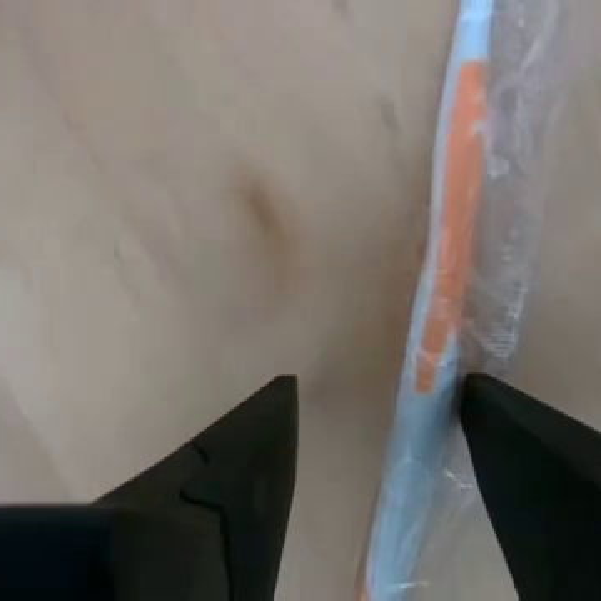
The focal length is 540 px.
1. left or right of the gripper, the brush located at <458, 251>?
right
